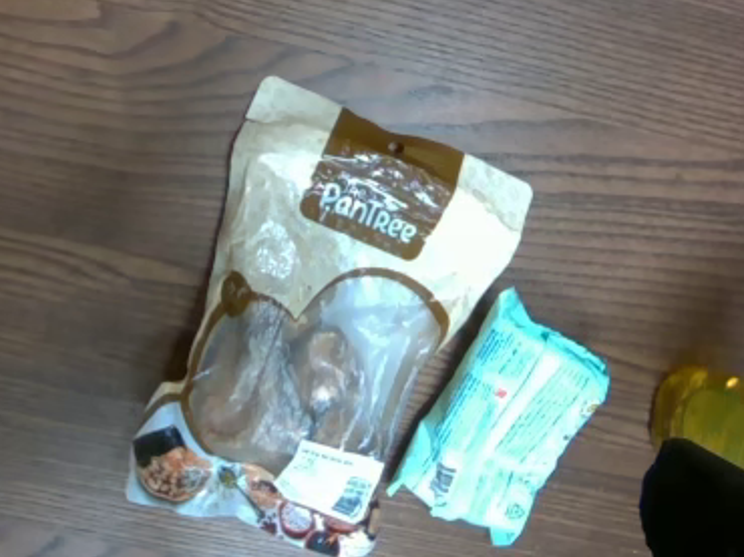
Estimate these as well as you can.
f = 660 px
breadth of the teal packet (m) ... 0.07
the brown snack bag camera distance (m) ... 0.34
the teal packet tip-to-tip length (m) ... 0.12
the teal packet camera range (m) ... 0.34
